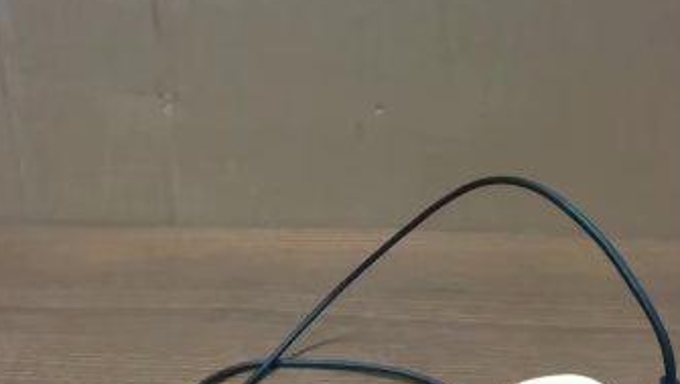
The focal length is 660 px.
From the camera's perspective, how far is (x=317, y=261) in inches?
22.52

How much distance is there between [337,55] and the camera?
1.941ft

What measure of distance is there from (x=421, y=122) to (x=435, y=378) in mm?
267

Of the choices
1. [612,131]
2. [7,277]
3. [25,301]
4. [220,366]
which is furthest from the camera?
[612,131]

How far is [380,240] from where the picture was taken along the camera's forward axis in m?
0.615

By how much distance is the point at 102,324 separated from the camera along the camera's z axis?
0.474 meters

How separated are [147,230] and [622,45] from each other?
46.0cm

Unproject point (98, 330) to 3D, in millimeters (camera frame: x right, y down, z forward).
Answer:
(-174, 100, 466)

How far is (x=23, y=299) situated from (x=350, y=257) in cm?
26.8

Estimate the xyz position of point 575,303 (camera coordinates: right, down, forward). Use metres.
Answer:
(0.184, 0.088, 0.509)

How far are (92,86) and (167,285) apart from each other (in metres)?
0.206

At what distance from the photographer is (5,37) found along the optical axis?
0.596 m

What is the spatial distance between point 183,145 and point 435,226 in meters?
0.251

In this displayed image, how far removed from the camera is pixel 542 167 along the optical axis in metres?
0.617

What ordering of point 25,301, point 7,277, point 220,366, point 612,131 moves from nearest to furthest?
point 220,366 → point 25,301 → point 7,277 → point 612,131

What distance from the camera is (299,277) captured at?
0.543 metres

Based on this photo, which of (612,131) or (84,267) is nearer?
(84,267)

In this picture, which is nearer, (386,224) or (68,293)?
(68,293)

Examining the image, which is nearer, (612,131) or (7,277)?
(7,277)

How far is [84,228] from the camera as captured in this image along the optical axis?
63.2 cm

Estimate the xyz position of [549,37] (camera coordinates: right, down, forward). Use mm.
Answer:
(180, -131, 580)

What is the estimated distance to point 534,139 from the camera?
1.996 ft

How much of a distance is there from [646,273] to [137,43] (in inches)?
19.14
